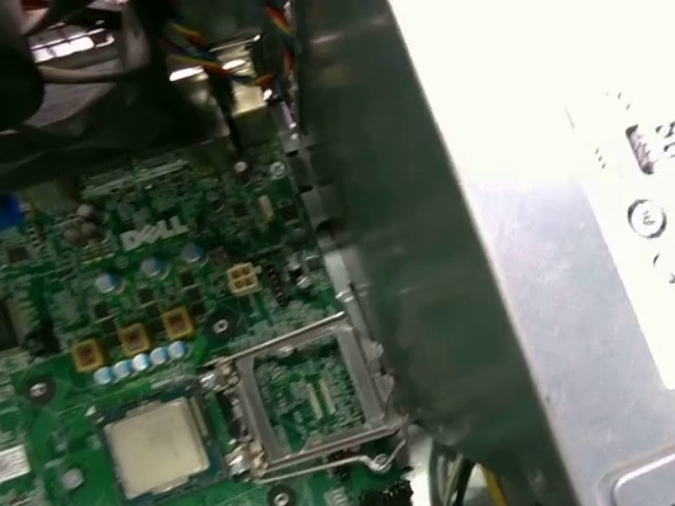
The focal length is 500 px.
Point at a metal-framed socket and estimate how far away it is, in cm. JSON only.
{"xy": [310, 402], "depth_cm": 20.8}
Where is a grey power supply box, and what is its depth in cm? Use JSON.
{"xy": [559, 240], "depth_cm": 7.5}
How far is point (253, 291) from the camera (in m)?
0.209
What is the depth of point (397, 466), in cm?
21.0
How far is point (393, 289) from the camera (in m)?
0.146
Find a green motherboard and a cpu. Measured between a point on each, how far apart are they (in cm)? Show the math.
Green motherboard: pixel (63, 380), depth ≈ 20.0 cm
Cpu: pixel (156, 445), depth ≈ 19.5 cm
Difference across the image ≈ 4.6 cm
Depth difference = 20.0 - 19.5 = 0.5 cm
Straight-line distance = sqrt(difference across the image^2 + depth difference^2) = sqrt(4.6^2 + 0.5^2) = 4.6 cm
